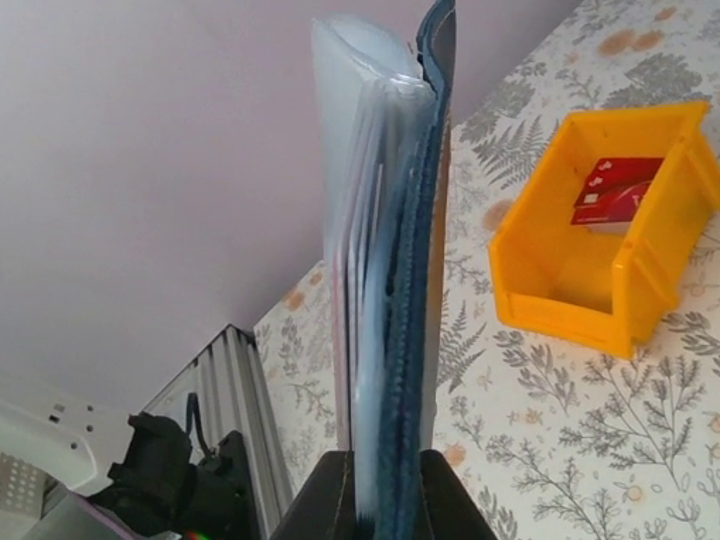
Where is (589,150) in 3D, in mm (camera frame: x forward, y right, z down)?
(505, 194, -101)

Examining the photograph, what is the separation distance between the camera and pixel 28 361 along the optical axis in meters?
0.814

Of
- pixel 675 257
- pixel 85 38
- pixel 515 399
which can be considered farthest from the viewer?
pixel 85 38

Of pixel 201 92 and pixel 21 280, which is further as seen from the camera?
pixel 21 280

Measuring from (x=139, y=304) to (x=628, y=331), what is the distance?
640 millimetres

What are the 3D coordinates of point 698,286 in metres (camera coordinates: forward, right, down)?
(0.419, 0.239, 0.011)

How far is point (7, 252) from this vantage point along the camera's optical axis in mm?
740

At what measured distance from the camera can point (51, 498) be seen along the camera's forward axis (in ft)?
3.099

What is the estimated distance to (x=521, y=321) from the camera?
0.475m

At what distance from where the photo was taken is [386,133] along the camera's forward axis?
0.307 feet

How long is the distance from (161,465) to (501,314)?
1.060ft

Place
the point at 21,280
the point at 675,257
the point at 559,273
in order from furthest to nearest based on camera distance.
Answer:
the point at 21,280, the point at 559,273, the point at 675,257

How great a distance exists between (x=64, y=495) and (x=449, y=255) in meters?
0.705

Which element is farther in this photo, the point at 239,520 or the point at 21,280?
the point at 21,280

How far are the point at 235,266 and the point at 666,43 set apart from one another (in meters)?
0.578

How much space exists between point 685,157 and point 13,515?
3.264 ft

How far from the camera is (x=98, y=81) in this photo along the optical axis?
2.232ft

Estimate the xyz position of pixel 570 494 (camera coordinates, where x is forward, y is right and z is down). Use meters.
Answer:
(0.397, 0.139, 0.148)

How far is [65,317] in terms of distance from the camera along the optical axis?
2.630 feet

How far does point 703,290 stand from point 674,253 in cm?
3.3

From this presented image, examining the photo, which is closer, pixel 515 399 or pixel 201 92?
pixel 515 399

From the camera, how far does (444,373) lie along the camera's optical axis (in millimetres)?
538

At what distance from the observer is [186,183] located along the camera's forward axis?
76.0cm
